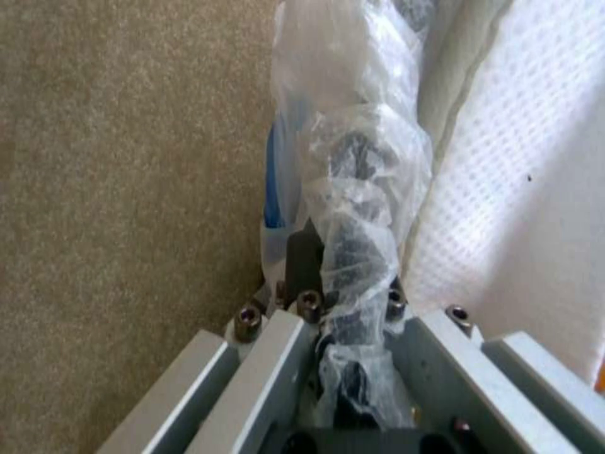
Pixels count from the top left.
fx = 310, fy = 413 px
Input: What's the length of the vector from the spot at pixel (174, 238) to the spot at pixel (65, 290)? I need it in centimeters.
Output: 10.5
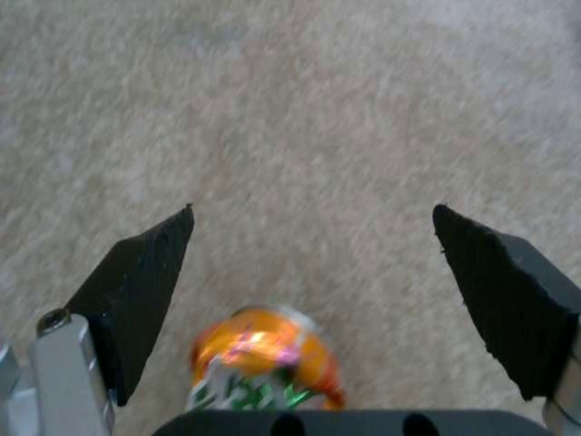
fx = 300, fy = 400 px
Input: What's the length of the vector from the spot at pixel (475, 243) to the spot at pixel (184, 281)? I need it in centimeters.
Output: 14.5
